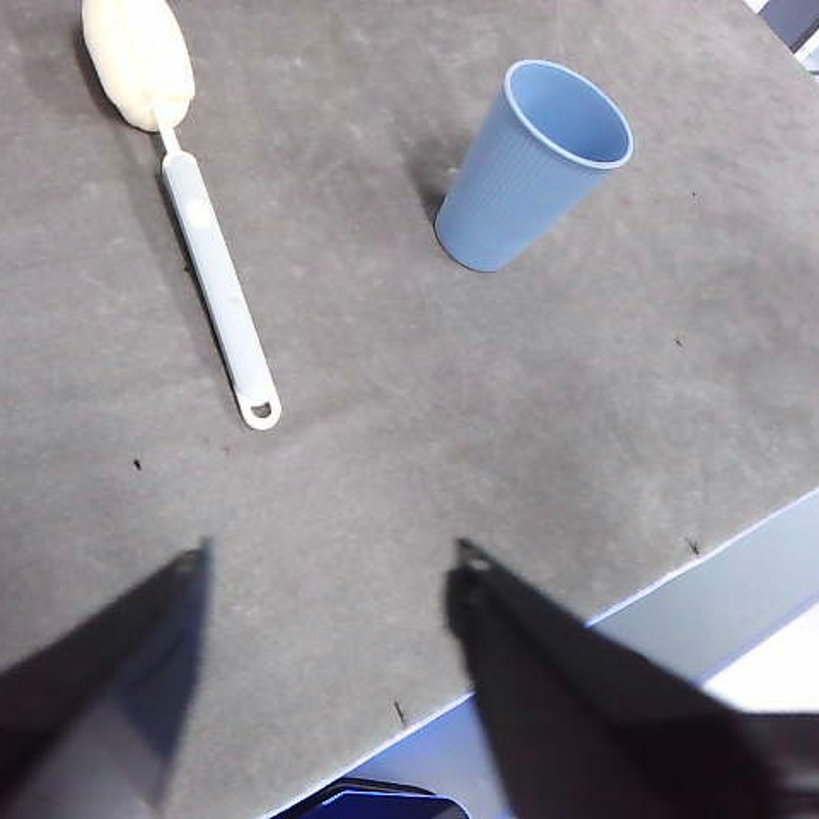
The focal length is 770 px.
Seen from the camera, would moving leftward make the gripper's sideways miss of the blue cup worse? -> yes
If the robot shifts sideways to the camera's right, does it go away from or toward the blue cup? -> toward
